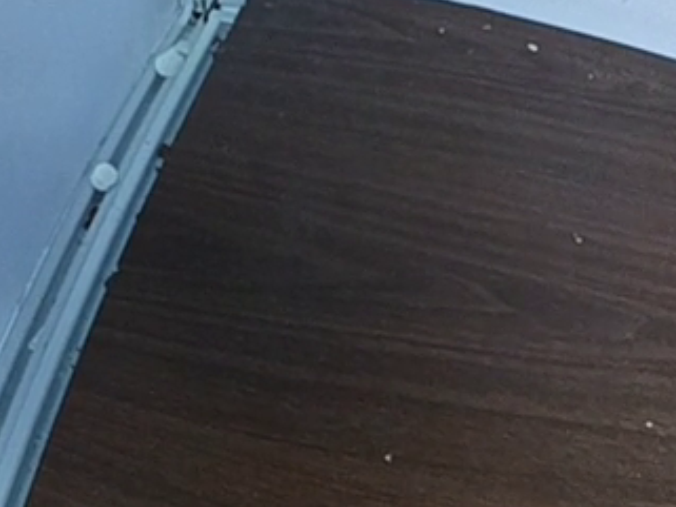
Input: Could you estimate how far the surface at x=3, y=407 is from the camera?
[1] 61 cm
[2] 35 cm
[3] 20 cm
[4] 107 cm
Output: [2] 35 cm
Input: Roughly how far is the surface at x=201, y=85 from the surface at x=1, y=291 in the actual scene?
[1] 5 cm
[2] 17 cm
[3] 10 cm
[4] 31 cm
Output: [2] 17 cm
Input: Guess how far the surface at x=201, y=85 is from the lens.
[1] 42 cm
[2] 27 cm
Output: [1] 42 cm
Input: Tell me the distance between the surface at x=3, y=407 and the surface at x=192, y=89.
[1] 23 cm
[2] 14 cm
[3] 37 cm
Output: [1] 23 cm
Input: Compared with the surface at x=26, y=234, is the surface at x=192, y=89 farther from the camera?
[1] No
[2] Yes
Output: [2] Yes
